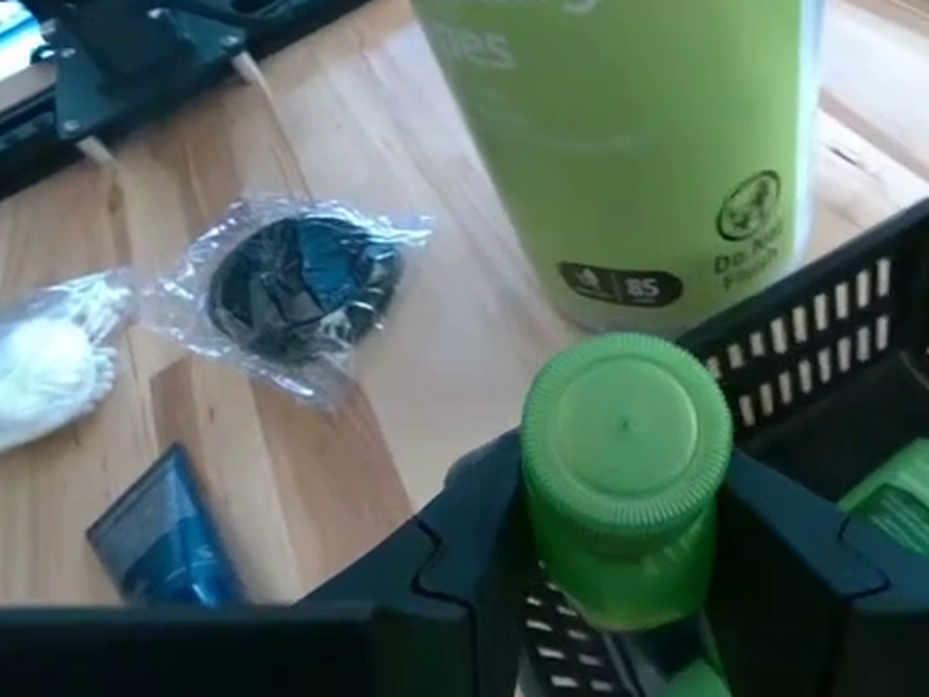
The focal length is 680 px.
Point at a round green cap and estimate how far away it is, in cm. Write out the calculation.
Position in the image: (629, 424)
Endpoints: (522, 436), (731, 436)
Size in pixels = 731 − 522 = 209 px
Real size ≈ 2.4 cm
Depth = focal length × real size / size in pixels = 680 × 2.4 / 209 = 7.8 cm
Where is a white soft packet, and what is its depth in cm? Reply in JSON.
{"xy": [21, 374], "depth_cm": 28.4}
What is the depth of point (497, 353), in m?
0.257
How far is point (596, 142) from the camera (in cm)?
16.4
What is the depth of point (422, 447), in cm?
24.2
